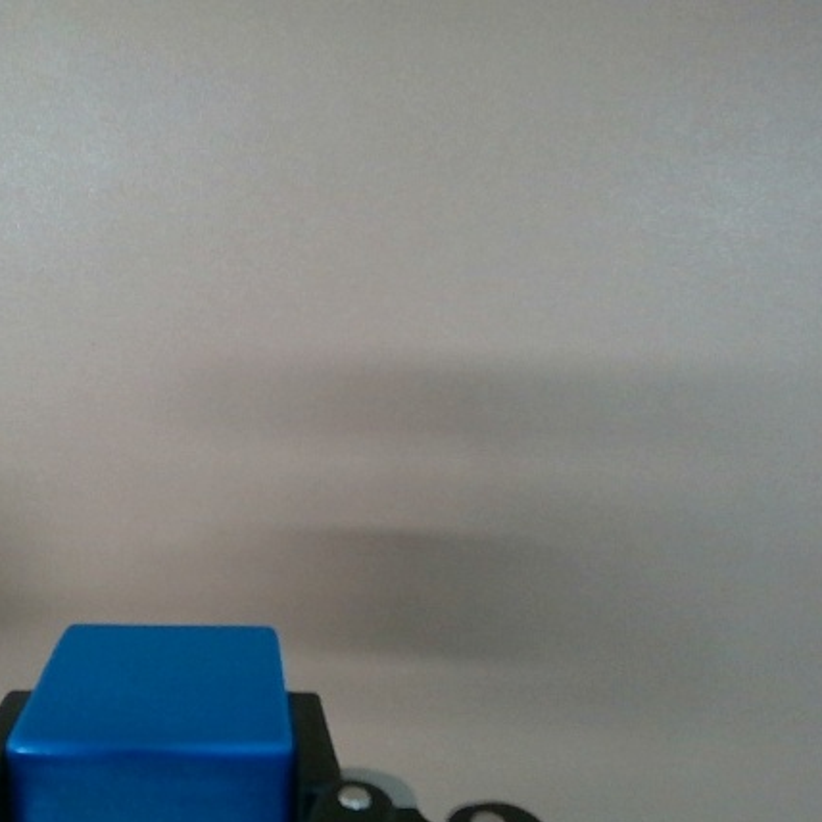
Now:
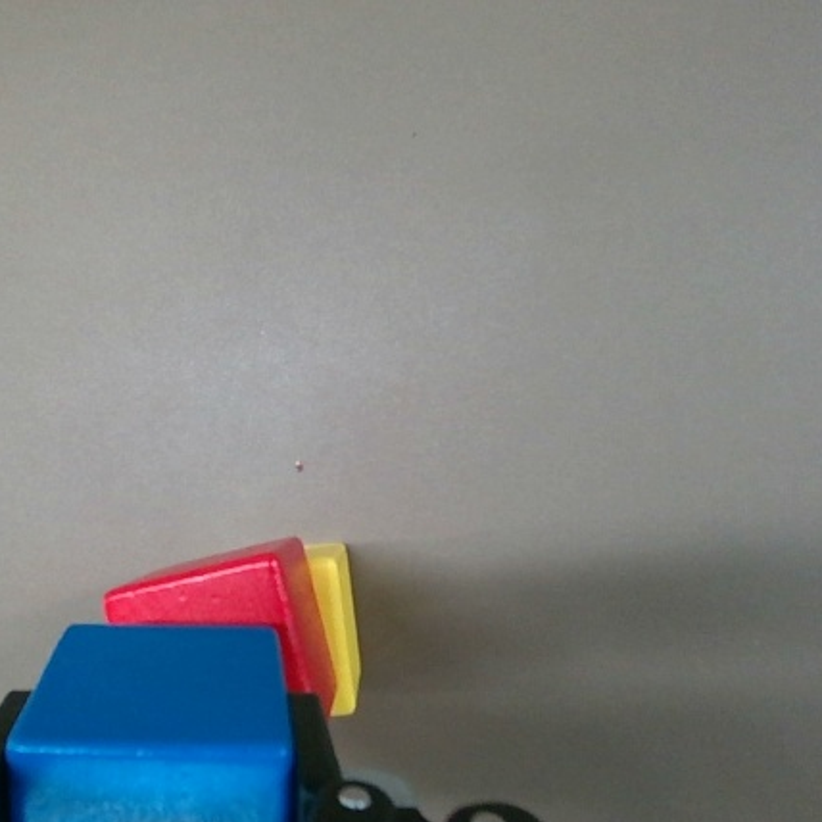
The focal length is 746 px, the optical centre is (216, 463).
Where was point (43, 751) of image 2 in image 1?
moved
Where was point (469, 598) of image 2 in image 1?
out of view
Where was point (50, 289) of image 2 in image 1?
out of view
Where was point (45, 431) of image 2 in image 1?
out of view
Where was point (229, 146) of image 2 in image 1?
out of view
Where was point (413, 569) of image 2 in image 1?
out of view
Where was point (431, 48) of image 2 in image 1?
out of view
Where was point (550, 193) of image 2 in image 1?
out of view
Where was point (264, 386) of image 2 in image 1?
out of view
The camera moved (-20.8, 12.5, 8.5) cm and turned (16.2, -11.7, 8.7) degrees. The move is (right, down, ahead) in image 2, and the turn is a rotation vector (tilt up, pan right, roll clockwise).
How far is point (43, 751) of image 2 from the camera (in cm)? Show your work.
Match in image 1: it moved, so can't triangulate
Estimated depth ~ 12.8 cm
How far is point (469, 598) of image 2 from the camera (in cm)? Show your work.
Match in image 1: out of view, so can't triangulate
Estimated depth ~ 26.8 cm
